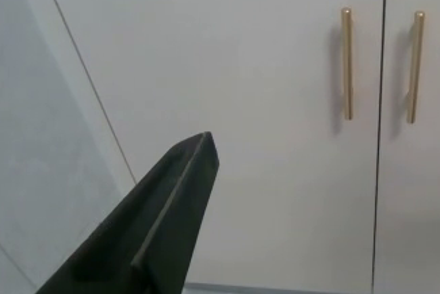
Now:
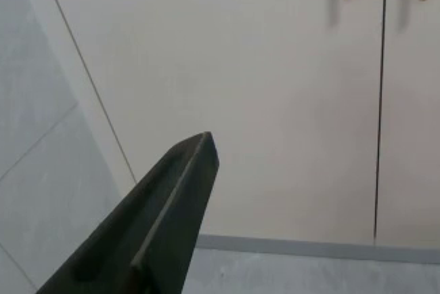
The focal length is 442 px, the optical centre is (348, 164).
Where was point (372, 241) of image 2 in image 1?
[370, 291]
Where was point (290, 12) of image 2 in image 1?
[300, 125]
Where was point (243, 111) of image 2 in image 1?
[258, 194]
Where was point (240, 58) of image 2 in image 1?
[256, 156]
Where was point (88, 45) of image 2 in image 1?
[127, 143]
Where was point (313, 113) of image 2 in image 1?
[318, 196]
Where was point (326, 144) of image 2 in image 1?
[330, 219]
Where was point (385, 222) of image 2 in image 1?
[381, 278]
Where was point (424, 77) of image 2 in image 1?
[413, 173]
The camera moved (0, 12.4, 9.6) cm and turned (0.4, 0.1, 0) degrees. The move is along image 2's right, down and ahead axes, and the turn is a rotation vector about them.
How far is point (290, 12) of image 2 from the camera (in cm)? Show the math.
Same point in image 1: (300, 125)
Lens distortion: small
Corrected for the turn = (300, 125) rotated by (-0.4, -0.1, 0) degrees = (299, 128)
Disparity in y = 128 - 12 = 116 px
Pixels from centre = 128 - 164 = -36 px
Depth = (focal length * move down - pixels from centre * move ahead) / disparity = (442 * 12.4 - (-36) * 9.6) / 116 = (5480.8 - (-345.6)) / 116 = 5826.4 / 116 = 50.2 cm
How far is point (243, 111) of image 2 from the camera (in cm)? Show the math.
Same point in image 1: (258, 194)
Lens distortion: small
Corrected for the turn = (258, 194) rotated by (-0.4, -0.1, 0) degrees = (257, 197)
Disparity in y = 197 - 111 = 86 px
Pixels from centre = 197 - 164 = 33 px
Depth = (focal length * move down - pixels from centre * move ahead) / disparity = (442 * 12.4 - 33 * 9.6) / 86 = (5480.8 - 316.8) / 86 = 5164 / 86 = 60.0 cm
